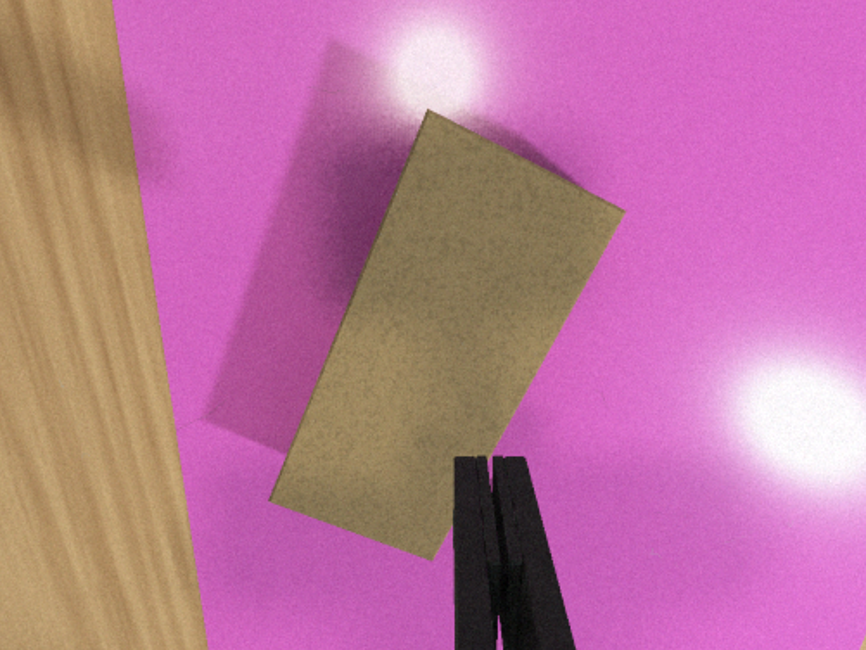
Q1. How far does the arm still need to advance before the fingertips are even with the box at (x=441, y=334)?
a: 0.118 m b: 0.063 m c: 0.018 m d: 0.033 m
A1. b

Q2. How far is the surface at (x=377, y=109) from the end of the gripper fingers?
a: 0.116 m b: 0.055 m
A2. a

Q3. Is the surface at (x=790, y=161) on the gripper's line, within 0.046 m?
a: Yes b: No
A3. b

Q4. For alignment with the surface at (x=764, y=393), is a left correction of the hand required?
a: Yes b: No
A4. b

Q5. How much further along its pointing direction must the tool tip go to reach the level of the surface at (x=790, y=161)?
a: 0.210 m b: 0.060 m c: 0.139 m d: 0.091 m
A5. d

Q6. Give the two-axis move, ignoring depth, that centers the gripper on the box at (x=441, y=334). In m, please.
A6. left: 0.009 m; up: 0.012 m

